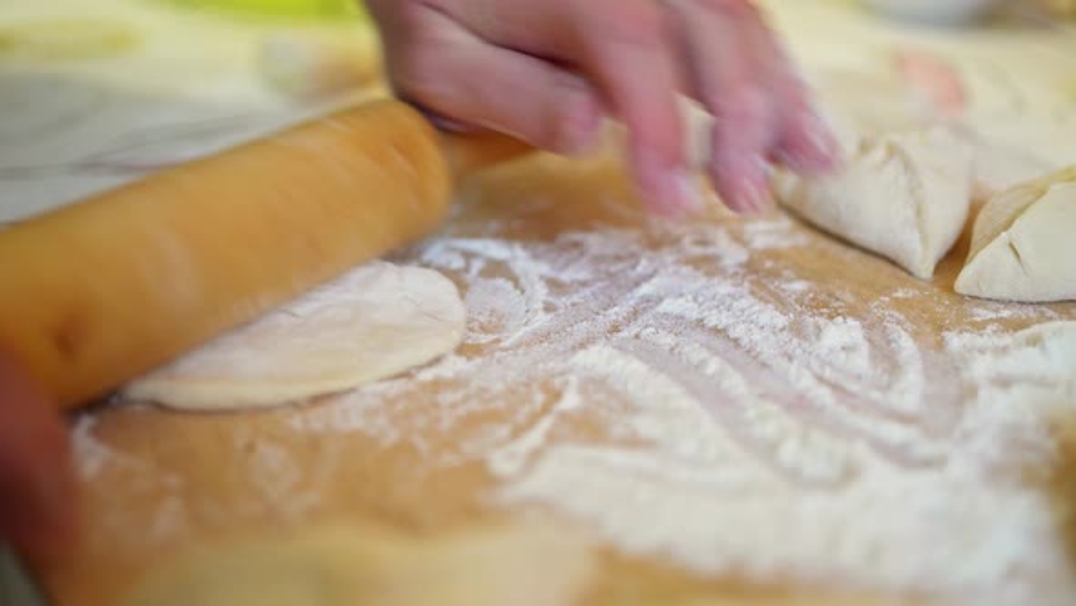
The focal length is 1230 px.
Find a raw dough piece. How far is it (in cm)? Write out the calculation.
Position in the image: (320, 342)
Endpoints: (126, 397), (458, 298)
Apparent span = sqrt((458 - 126)**2 + (397 - 298)**2) = 346 px
Actual span ~ 10.5 cm
Depth = focal length * actual span / apparent span = 1230 * 10.5 / 346 = 37.3 cm
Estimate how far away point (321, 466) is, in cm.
33.2
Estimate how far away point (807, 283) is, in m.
0.422
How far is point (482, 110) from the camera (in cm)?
43.6
